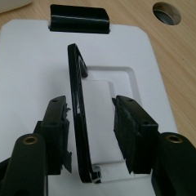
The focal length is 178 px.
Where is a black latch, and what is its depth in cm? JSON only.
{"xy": [78, 18], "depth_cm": 19.5}
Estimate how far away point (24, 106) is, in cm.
15.9
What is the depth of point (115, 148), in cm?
15.7
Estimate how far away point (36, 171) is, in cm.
5.6
